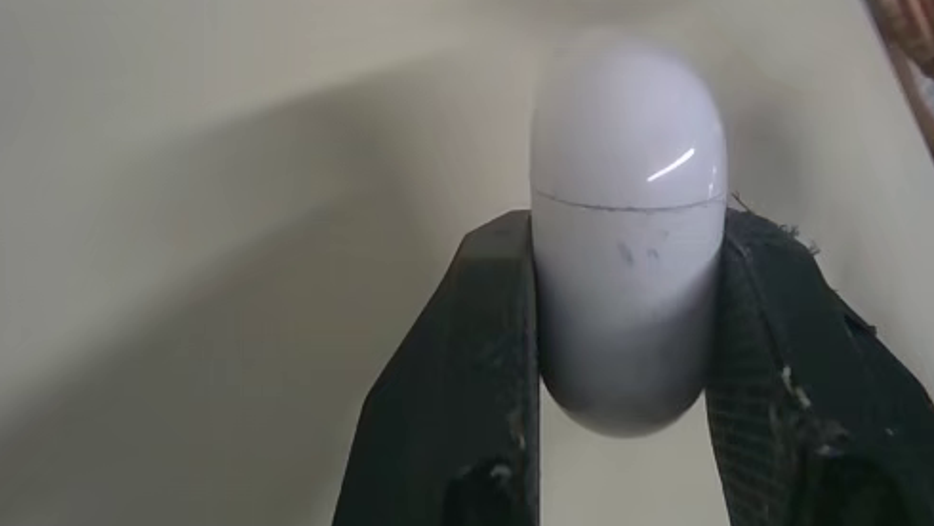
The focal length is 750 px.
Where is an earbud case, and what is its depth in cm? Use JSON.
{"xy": [628, 182], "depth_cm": 7.4}
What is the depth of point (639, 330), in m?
0.07
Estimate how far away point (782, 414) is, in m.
0.06
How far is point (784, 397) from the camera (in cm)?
6.3
